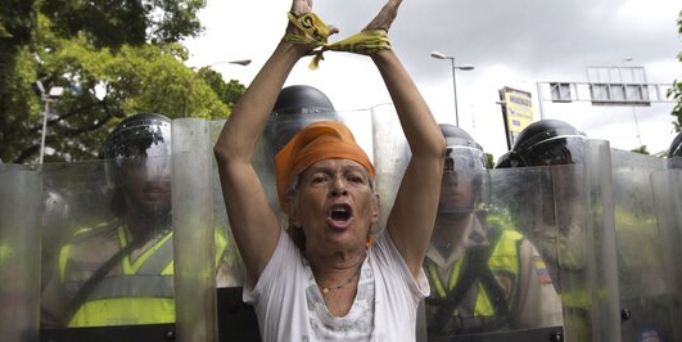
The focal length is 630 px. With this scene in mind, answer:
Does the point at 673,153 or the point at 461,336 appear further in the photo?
the point at 673,153

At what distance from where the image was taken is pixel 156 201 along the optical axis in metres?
2.38

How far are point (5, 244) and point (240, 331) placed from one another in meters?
0.88

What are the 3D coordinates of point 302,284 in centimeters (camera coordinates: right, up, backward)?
(-13, -38, -209)

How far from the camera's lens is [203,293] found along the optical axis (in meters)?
2.23

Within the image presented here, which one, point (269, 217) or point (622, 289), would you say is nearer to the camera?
point (269, 217)

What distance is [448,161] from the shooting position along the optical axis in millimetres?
3045

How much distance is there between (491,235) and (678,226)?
2.48 feet

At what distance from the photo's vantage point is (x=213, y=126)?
2403mm

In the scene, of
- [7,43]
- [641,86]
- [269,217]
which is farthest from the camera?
[641,86]

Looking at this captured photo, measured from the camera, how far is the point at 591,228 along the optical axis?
240cm

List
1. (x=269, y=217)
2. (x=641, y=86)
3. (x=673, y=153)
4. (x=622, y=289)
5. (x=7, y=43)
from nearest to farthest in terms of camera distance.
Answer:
(x=269, y=217) < (x=622, y=289) < (x=673, y=153) < (x=7, y=43) < (x=641, y=86)

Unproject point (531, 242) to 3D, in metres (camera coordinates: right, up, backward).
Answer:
(0.75, -0.28, -2.53)

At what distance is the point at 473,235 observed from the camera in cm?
254

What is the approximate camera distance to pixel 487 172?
2.54 m

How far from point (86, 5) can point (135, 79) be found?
11040 mm

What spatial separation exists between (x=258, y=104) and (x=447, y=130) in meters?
1.49

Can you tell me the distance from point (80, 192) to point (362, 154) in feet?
3.46

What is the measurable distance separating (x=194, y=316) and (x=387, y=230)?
0.75 m

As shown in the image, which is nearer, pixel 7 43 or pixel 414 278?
pixel 414 278

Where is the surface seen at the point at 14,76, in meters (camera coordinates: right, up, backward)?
(-5.76, 1.67, -10.97)

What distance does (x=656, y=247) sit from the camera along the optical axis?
8.65 ft

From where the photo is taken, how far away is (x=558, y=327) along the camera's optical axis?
8.09 ft
